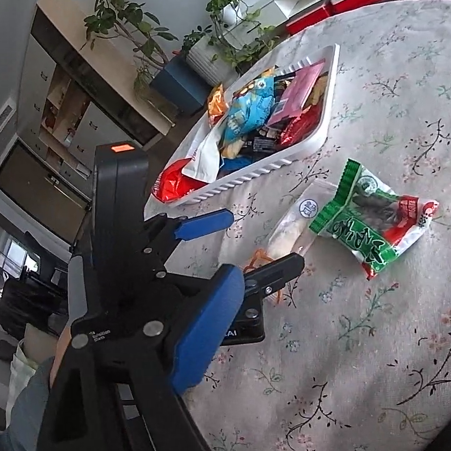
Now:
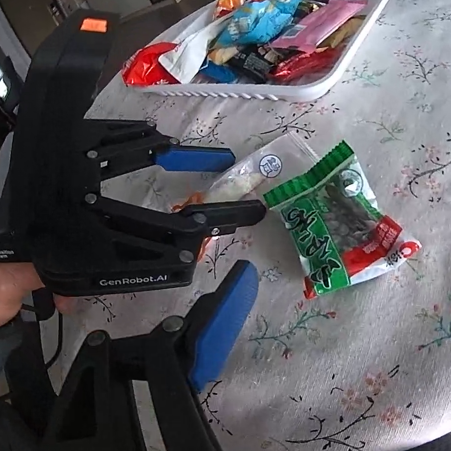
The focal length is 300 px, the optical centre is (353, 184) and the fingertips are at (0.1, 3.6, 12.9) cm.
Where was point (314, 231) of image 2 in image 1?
[355, 229]
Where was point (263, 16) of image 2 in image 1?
[251, 105]
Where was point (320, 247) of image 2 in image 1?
[364, 237]
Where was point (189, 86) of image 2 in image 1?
[215, 183]
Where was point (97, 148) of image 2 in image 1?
[149, 244]
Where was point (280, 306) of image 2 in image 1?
[354, 301]
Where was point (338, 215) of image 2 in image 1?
[370, 214]
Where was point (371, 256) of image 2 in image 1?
[405, 227]
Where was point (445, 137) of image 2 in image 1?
[425, 125]
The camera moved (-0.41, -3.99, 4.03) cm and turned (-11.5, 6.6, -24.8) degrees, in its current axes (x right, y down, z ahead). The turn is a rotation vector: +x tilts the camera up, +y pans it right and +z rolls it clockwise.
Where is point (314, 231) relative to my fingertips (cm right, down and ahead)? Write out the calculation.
In image 1: (355, 229)
Lens distortion: small
With the camera's turn undone = (355, 229) rotated by (11.5, -6.6, 24.8) degrees = (315, 160)
Parallax in y = 160 - 231 = -71 px
Pixels from centre = 160 - 184 = -24 px
Depth = (focal length × move down - pixels from centre × move ahead) / parallax = (300 × (-3.99) - (-24) × 4.03) / (-71) = (-1197 - (-96.72)) / (-71) = -1100.28 / (-71) = 15.5 cm
Right of the camera = (x - centre x) × depth / focal length = (314 - 353) × 15.5 / 300 = -2.0 cm
Down from the camera = (y - centre y) × depth / focal length = (231 - 184) × 15.5 / 300 = 2.4 cm
Offset = (right, down, depth) - fingertips = (-2.0, 2.4, 15.5) - (0.1, 3.6, 12.9) = (-2.1, -1.2, 2.6) cm
Is that point where the fingertips would close? no
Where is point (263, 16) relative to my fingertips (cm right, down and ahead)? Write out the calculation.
In image 1: (251, 105)
Lens distortion: too large to triangulate
Estimated depth ≈ 23.4 cm
Right of the camera ≈ -8.2 cm
Down from the camera ≈ -15.4 cm
Offset = (right, down, depth) - fingertips = (-8.2, -15.4, 23.4) - (0.1, 3.6, 12.9) = (-8.3, -19.0, 10.5) cm
Is that point where the fingertips would close? no
